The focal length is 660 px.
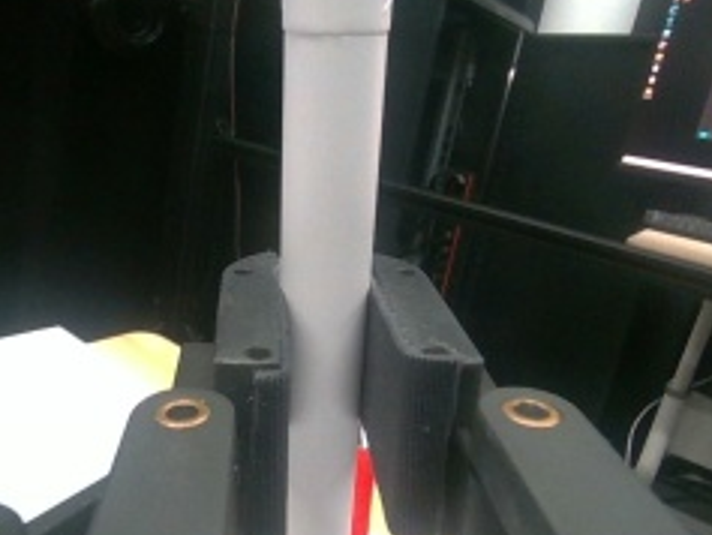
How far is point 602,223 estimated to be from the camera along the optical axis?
1.816 metres

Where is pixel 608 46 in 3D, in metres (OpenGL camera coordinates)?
(0.630, 0.564, -1.783)

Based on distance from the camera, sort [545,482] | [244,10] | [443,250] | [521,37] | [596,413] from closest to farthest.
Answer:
[545,482] → [244,10] → [596,413] → [521,37] → [443,250]

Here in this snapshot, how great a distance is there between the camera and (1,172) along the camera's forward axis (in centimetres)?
111.0

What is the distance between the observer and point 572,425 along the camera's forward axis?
0.072m

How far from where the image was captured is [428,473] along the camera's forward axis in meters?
0.079

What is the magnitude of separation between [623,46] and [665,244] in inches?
31.21

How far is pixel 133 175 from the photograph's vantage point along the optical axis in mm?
1350

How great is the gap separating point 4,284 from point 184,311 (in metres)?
0.410

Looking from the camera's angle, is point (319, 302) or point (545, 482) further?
point (319, 302)

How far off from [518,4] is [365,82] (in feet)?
6.872

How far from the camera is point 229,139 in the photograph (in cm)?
136.7

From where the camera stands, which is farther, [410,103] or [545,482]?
[410,103]

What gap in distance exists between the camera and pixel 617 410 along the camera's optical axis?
1.698 m

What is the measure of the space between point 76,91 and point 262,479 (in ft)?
4.216

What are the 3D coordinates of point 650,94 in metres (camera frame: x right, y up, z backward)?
(0.596, 0.357, -1.456)

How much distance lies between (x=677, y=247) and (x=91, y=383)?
101.2cm

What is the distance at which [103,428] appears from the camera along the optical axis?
41.0 cm

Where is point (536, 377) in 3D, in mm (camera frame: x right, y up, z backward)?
(472, -295, -1852)

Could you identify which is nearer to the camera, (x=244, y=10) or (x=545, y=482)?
(x=545, y=482)

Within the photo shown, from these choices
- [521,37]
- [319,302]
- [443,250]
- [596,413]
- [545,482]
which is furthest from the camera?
[443,250]

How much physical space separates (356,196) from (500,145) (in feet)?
6.541

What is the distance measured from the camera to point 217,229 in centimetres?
145.8
